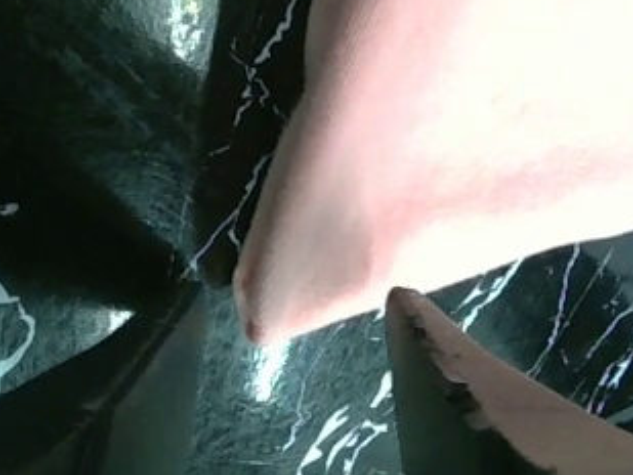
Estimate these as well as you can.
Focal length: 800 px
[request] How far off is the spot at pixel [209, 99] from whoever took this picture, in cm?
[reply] Somewhere near 12.6 cm.
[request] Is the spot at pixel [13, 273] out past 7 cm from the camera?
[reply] yes
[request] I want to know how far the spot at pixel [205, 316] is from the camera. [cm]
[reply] Looks like 15.7 cm.
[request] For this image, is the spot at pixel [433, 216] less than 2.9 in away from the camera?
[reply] no
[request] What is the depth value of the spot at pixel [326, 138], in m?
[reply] It's roughly 0.137 m from the lens.
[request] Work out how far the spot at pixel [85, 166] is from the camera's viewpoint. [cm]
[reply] The spot at pixel [85, 166] sits about 11.9 cm away.
